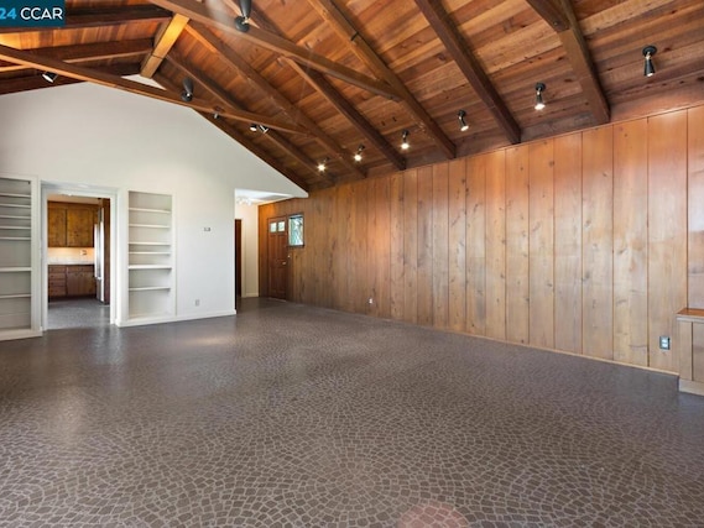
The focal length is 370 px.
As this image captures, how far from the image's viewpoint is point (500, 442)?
7.73 feet

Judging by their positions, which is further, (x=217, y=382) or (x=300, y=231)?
(x=300, y=231)

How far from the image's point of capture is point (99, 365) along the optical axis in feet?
13.1

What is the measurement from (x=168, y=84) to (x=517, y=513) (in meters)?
7.54

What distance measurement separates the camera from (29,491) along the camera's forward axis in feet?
6.13

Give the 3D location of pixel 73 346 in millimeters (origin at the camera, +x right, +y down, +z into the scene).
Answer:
(-3548, 1058, 4807)

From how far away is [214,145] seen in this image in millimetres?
7187

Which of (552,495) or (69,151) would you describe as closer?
(552,495)

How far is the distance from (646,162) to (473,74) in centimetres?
200

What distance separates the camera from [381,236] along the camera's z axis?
6.88 metres

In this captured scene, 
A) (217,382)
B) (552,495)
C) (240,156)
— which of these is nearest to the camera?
(552,495)

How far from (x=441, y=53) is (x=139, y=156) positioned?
5.14m

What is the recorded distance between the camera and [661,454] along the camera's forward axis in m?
2.20

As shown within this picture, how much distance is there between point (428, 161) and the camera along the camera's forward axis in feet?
19.8

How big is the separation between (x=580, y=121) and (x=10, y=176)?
751cm

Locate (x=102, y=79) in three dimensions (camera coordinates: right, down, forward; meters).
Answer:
(-3.05, -2.25, 4.60)

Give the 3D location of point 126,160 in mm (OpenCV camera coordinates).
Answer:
(-3742, -1727, 6263)

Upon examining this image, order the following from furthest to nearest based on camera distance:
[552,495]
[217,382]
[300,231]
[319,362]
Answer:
[300,231]
[319,362]
[217,382]
[552,495]

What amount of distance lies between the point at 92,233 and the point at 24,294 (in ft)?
15.5

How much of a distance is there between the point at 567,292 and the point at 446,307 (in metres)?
1.78

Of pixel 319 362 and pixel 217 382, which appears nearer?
pixel 217 382

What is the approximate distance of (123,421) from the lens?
2652 millimetres

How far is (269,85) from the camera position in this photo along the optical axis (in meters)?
5.56
